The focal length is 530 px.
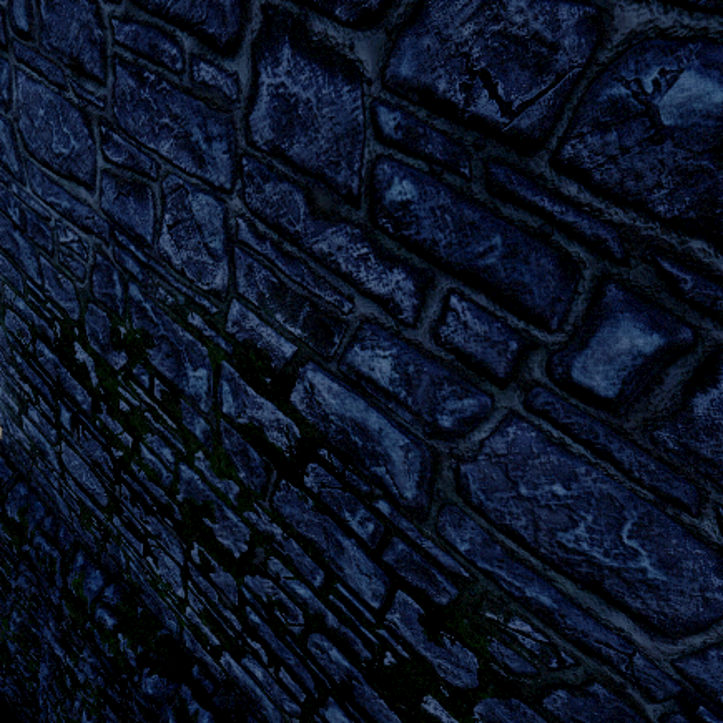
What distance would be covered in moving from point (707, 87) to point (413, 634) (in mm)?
2737

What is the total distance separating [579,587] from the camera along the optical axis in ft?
7.12

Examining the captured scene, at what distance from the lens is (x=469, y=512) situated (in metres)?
2.35

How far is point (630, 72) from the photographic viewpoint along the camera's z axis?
4.46 feet

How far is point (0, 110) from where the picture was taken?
3.34m

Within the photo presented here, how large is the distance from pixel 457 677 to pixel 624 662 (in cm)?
98

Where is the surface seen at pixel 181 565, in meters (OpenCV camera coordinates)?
(-1.59, 1.77, 4.67)

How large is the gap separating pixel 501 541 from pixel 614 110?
166 centimetres

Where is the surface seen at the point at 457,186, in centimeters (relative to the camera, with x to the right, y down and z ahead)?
(31, -58, 175)

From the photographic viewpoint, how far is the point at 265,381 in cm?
282

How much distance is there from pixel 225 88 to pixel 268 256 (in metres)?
0.73

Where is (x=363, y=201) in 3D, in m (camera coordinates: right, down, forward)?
(0.00, -0.61, 1.98)

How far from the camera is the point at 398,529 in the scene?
8.78ft

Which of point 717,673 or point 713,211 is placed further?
point 717,673

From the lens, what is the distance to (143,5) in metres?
2.20

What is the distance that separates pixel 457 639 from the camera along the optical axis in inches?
109

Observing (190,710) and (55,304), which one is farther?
(190,710)

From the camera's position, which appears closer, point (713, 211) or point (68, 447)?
point (713, 211)

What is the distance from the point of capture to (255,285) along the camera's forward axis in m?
2.54

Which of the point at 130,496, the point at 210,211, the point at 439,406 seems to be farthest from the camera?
the point at 130,496

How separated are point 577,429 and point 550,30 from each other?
122 cm

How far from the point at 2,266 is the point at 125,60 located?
2977 mm

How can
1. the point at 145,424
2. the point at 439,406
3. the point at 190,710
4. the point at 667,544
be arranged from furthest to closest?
the point at 190,710 → the point at 145,424 → the point at 439,406 → the point at 667,544
